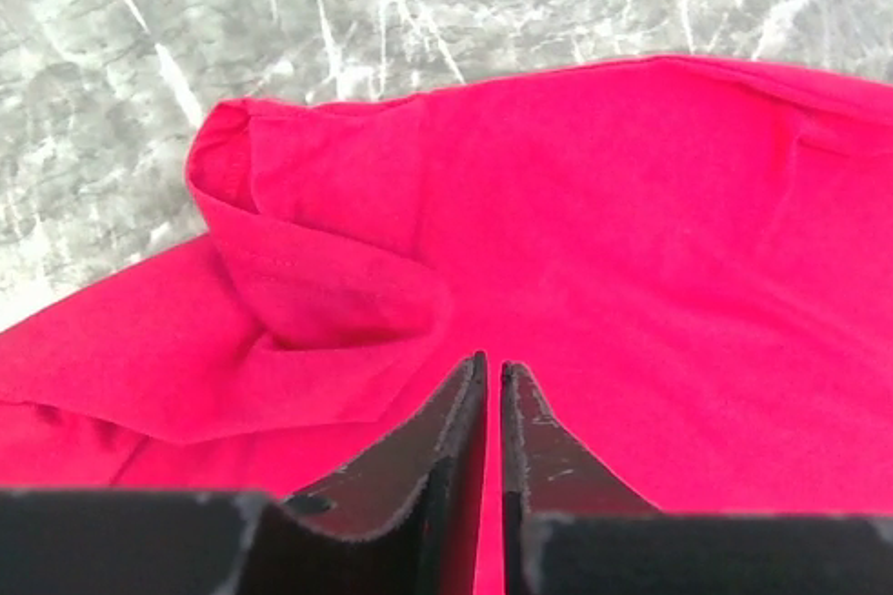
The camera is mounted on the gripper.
- how far forward must the claw go to be level with the crimson cloth at pixel [728, 255]
Give it in cm.
- 18.3 cm
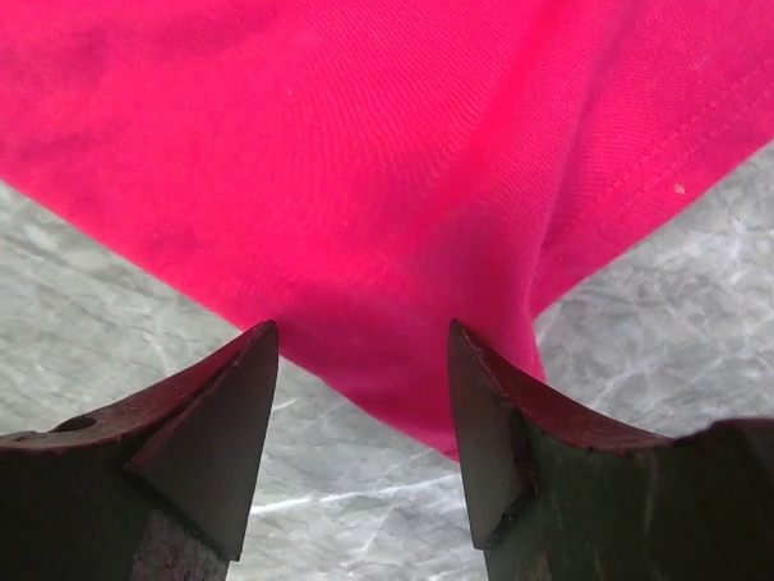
- how far forward must the claw go to be level with the fabric at pixel [360, 158]
Give it in cm.
- 3.2 cm
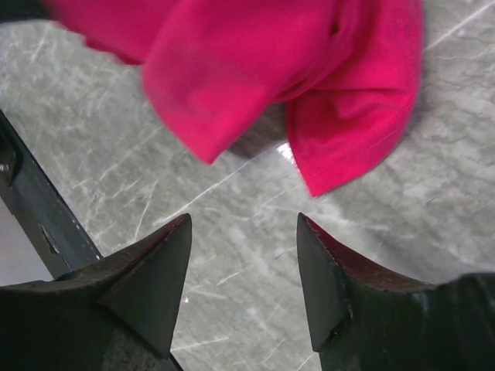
- how far forward must the claw go to be level with the fabric at pixel [220, 59]
Give it in cm.
- 5.8 cm
